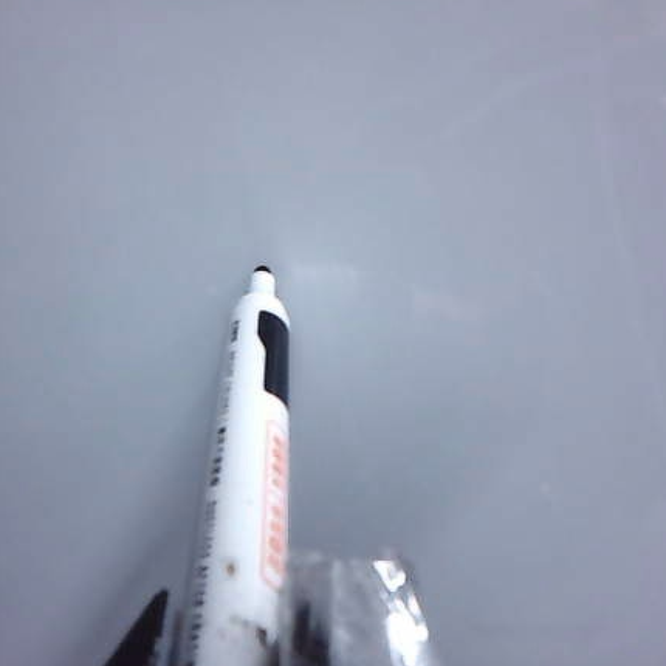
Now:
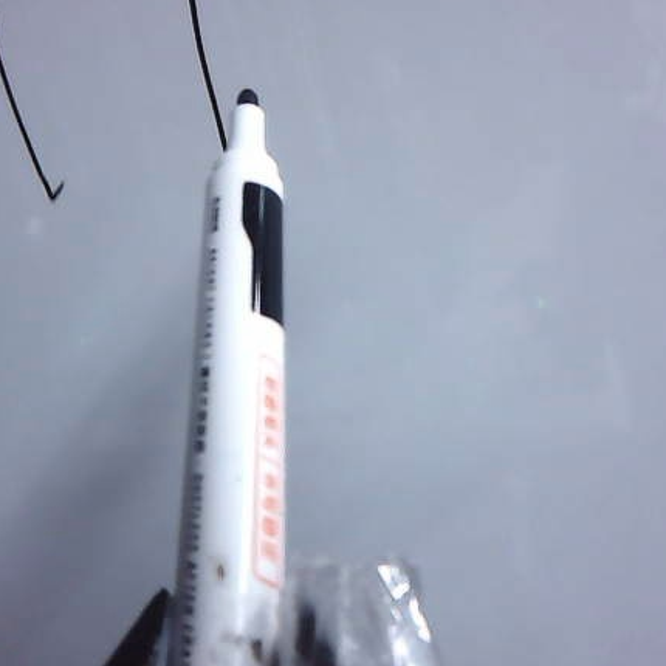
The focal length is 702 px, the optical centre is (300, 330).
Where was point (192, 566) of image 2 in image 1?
on the gripper
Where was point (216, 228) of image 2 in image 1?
moved
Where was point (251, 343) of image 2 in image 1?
moved
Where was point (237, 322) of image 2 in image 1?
moved
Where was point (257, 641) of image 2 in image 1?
moved
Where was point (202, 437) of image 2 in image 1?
moved
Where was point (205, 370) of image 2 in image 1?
moved
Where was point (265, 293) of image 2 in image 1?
moved
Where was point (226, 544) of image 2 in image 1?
moved
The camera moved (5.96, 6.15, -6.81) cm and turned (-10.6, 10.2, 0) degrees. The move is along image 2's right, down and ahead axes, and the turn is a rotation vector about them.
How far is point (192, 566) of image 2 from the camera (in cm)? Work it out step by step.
Match in image 1: it moves with the camera, so can't triangulate
Depth: about 8.9 cm
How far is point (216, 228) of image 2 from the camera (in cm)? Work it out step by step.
Match in image 1: it moved, so can't triangulate
Depth: about 11.8 cm
